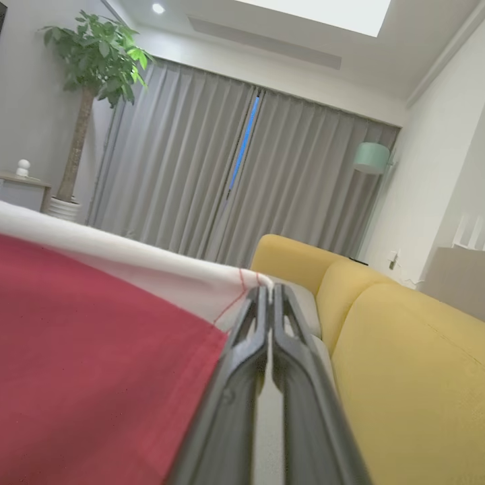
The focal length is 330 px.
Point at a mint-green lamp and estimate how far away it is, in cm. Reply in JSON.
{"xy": [372, 157], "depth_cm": 278.1}
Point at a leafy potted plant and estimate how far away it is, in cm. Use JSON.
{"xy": [95, 53], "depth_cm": 257.3}
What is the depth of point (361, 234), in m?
3.406
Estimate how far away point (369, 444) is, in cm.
68.6
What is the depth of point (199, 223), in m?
3.544
